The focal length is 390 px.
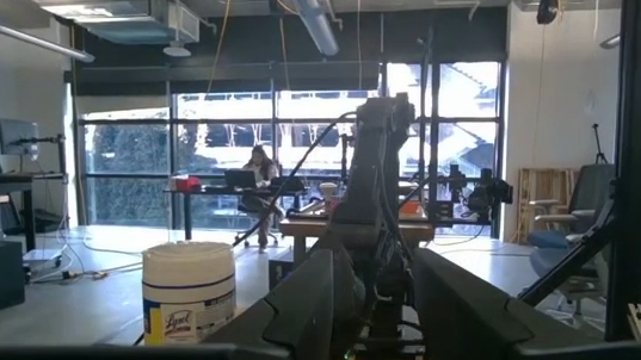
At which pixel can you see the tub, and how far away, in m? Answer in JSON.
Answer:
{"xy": [190, 289], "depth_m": 0.433}

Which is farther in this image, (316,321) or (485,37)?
(485,37)

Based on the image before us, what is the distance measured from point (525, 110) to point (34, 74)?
230.33 inches

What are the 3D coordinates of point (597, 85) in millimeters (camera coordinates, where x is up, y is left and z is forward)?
(1053, -3065, 4109)

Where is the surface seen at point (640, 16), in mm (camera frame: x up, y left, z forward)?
(232, -452, 524)

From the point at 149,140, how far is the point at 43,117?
4.122ft

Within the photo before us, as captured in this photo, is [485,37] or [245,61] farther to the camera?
[245,61]

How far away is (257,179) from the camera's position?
4.169 metres

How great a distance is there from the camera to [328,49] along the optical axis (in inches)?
181.11

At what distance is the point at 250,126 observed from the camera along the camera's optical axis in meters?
4.943

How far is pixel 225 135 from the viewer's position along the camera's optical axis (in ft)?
16.382

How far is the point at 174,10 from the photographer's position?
14.495ft

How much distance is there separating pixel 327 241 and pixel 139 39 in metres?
5.149

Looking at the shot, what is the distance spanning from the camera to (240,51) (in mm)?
4927

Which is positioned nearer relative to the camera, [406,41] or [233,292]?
[233,292]

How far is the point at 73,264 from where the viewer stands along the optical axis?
12.537ft

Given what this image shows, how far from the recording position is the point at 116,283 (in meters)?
3.485

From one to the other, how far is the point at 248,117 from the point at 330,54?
1272 mm
